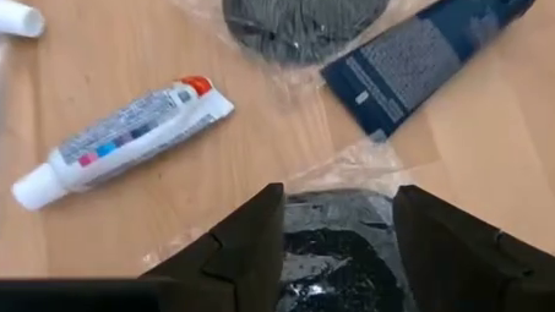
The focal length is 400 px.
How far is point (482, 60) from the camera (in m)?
0.205
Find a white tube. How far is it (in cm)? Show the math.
Position in the image: (120, 141)
Edges: (15, 197), (216, 89)
Size in pixels = sqrt((216 - 15)^2 + (197 - 89)^2) = 228 px
Physical size ≈ 9.8 cm
Distance = focal length * physical size / size in pixels = 400 * 9.8 / 228 = 17.2 cm
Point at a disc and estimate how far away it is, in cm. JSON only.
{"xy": [335, 264], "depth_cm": 17.7}
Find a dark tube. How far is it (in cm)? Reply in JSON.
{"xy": [433, 44], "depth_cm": 18.8}
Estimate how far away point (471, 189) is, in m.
0.186
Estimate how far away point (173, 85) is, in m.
0.189
